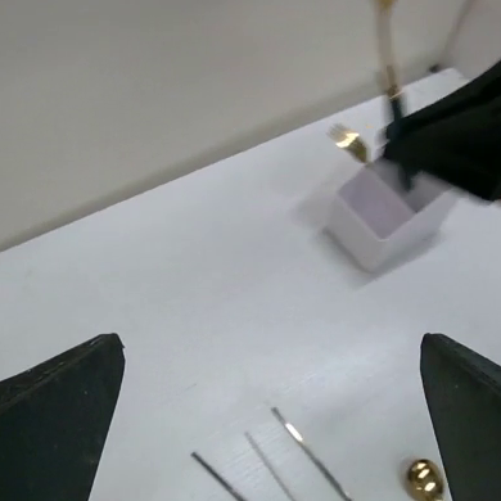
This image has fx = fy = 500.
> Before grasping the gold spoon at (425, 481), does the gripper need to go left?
no
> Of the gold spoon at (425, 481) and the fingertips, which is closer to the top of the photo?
The fingertips are nearer the top of the photo than the gold spoon at (425, 481).
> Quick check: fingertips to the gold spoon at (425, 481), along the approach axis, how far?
91 mm along the approach axis.
